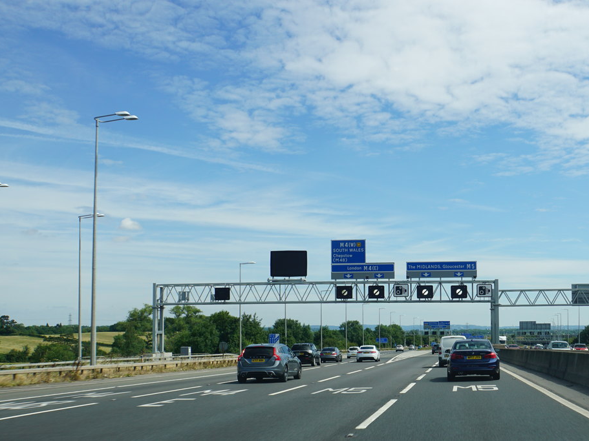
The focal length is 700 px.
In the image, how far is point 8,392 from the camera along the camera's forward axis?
2264 cm

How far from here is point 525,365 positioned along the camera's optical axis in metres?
38.0

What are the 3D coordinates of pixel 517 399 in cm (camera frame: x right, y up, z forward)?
(537, -433, 1683)

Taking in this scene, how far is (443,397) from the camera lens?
17.8 metres

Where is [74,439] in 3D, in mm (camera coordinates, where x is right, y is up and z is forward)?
(-3408, -3390, 10740)

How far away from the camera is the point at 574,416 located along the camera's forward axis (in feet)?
43.4

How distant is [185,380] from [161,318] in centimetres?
3612

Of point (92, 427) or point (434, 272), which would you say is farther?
point (434, 272)

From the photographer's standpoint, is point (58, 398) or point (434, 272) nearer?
point (58, 398)

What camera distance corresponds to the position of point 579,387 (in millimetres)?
20770

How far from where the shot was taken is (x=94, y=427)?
12.2 meters

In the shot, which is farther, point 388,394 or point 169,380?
point 169,380

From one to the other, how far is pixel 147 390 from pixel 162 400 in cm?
465

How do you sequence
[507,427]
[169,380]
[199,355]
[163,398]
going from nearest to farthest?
1. [507,427]
2. [163,398]
3. [169,380]
4. [199,355]

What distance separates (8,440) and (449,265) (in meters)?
51.2

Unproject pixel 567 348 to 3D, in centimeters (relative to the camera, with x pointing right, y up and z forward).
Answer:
(2548, -1194, 6519)

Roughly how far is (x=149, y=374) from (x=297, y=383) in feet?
40.8

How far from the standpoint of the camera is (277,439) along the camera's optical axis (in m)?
10.5

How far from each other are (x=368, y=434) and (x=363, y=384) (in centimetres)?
1367

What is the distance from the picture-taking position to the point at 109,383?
2723cm

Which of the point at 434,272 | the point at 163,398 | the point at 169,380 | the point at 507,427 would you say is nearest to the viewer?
the point at 507,427

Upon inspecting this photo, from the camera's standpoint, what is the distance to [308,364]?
4982cm

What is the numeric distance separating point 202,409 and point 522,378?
15.0 m
